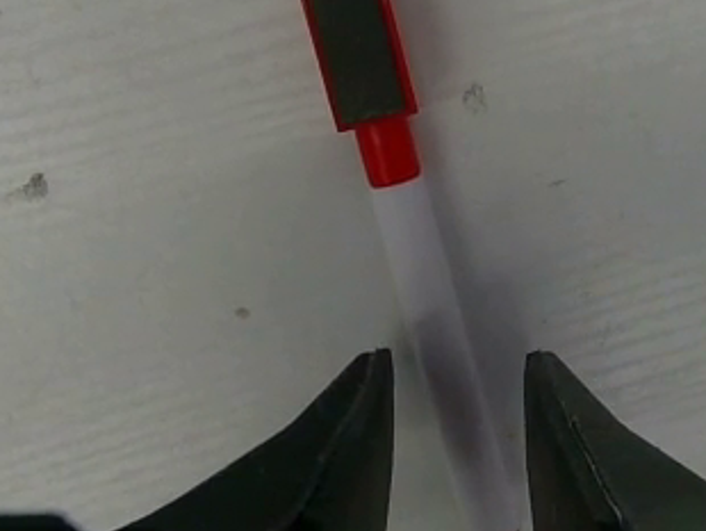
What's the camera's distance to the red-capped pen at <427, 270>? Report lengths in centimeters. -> 15.6
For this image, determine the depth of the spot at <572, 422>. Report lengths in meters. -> 0.105
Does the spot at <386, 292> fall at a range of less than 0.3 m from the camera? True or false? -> true
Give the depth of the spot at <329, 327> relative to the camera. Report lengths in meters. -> 0.161
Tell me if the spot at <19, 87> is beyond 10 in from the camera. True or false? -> false
